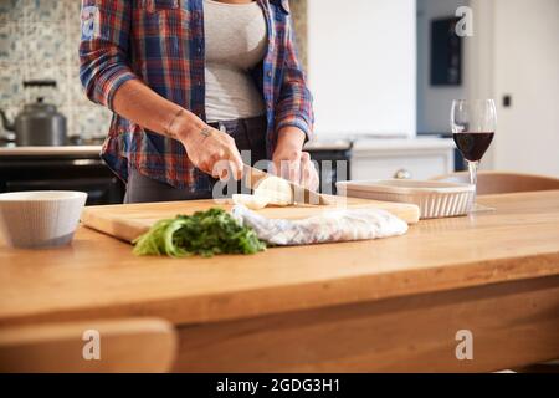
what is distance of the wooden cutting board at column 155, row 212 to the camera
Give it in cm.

199 cm

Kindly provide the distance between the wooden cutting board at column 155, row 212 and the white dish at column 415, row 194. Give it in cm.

48 cm

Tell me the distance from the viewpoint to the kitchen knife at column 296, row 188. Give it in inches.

81 in

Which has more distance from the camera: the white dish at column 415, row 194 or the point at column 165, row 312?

the white dish at column 415, row 194

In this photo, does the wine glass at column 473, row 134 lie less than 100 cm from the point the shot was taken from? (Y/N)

N

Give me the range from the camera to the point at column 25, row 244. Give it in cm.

175 cm

